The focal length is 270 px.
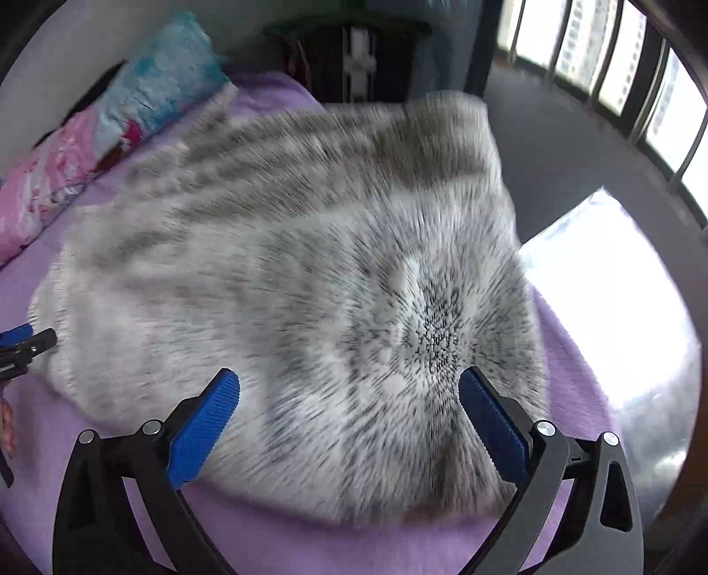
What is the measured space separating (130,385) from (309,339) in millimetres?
140

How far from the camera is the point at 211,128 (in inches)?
8.63

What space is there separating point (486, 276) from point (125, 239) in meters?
0.315

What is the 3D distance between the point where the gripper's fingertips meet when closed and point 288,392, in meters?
0.036

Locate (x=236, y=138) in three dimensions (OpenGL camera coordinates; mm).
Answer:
(-104, 144, -201)

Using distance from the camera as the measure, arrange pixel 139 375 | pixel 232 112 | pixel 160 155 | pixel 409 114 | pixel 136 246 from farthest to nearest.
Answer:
pixel 232 112 → pixel 160 155 → pixel 136 246 → pixel 409 114 → pixel 139 375

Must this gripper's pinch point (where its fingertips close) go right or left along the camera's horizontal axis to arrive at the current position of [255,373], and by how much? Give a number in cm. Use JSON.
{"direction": "left", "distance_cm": 5.3}

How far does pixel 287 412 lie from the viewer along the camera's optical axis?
0.416 ft

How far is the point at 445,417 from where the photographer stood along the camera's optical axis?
0.393 ft

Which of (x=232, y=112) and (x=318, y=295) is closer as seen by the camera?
(x=318, y=295)

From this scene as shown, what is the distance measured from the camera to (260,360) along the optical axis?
0.459ft

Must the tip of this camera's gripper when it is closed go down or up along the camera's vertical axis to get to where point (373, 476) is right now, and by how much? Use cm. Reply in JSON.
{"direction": "down", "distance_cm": 5.3}

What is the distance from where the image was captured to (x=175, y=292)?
16.7 centimetres

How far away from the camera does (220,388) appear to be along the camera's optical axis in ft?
0.306

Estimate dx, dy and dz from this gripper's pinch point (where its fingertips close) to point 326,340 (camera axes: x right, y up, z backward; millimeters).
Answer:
(-14, 14, -11)

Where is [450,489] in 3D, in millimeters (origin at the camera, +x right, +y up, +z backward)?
(50, -97, -105)

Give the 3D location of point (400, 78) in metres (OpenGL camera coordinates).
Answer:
(0.128, 0.567, -0.530)

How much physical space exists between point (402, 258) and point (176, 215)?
193 mm

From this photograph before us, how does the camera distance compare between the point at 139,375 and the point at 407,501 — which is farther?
the point at 139,375

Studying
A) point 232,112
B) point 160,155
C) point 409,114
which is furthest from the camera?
point 232,112

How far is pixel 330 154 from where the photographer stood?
0.188 meters

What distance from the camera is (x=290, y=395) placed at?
131 millimetres

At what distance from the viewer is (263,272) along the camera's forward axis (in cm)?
16.2

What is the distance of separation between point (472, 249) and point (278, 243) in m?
0.120

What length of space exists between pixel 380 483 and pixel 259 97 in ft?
1.990

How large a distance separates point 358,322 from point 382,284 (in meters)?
0.024

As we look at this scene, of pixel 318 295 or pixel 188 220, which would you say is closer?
pixel 318 295
